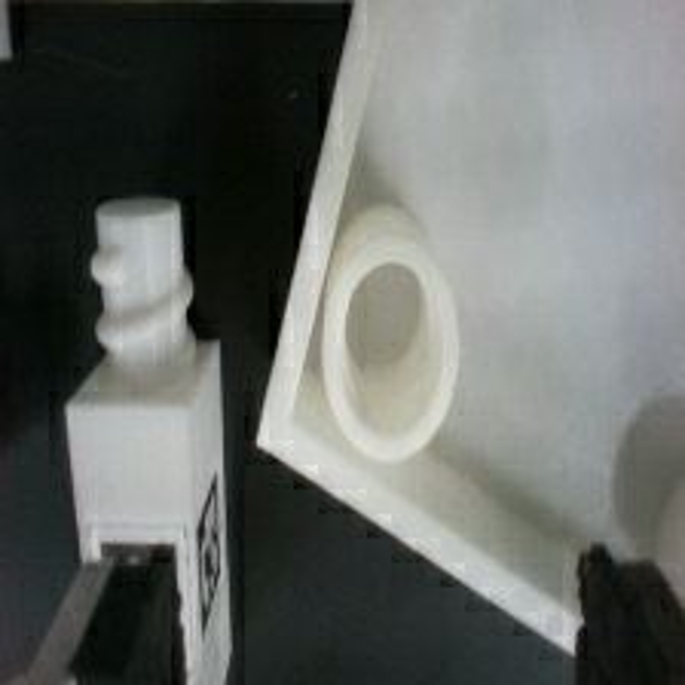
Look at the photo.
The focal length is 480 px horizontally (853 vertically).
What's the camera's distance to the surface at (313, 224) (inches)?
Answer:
around 4.5 inches
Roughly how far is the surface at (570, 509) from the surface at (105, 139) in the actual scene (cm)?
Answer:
around 15.5 centimetres
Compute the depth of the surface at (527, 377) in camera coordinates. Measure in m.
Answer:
around 0.150 metres
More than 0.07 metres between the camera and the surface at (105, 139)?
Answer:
yes
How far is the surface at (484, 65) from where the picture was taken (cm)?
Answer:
around 13.4 centimetres
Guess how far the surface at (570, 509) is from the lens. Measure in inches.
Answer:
around 6.2 inches
